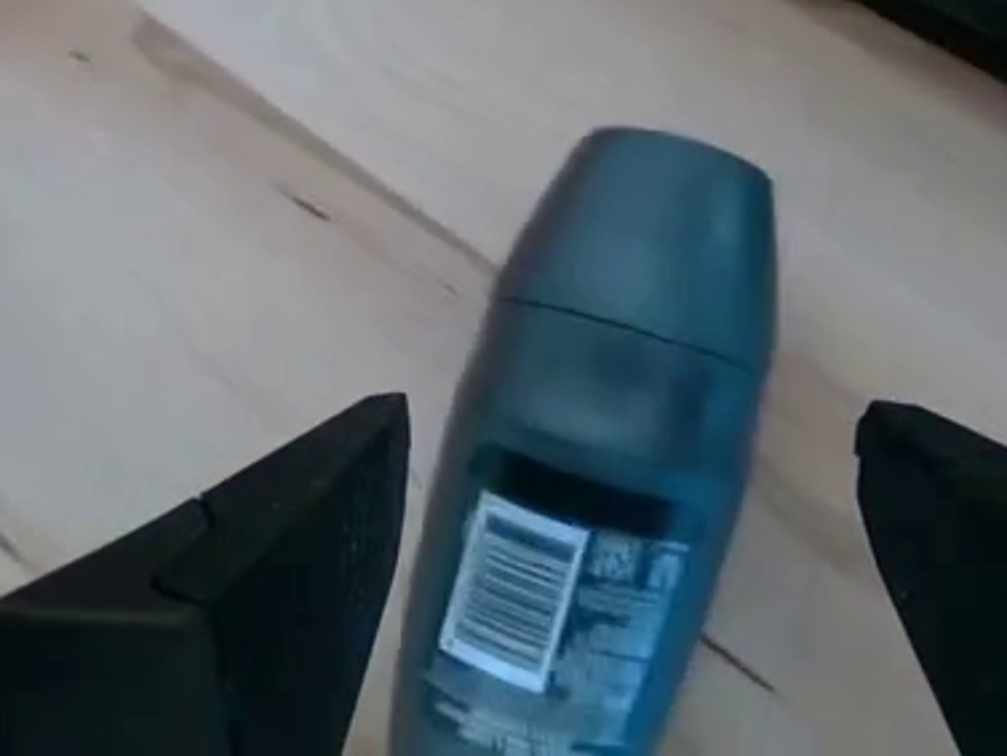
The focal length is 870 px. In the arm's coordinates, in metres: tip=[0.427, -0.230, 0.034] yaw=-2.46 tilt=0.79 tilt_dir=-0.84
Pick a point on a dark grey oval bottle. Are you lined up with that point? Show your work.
Dark grey oval bottle: at (605, 367)
Where the gripper would land if lowered straight down: (635, 438)
Error right in the image ≈ -0.004 m
Error up in the image ≈ 0.010 m
Image right, in the arm's axes = (cos(yaw), sin(yaw)) = (cos(-2.46), sin(-2.46)) = (-0.777, -0.630)
Image up, in the arm's axes = (-sin(yaw), cos(yaw)) = (0.630, -0.777)
Move = error right × image right + error up × image up = -0.004 × (-0.777, -0.630) + 0.010 × (0.630, -0.777) = (0.009, -0.005) m
Goal = tip + move = (0.427, -0.230) + (0.009, -0.005) = (0.436, -0.235) m
Distance to move = √(0.009² + (-0.005)²) = 0.010 m
Lined up (within 0.02 m)? 0.010 < 0.02, so yes
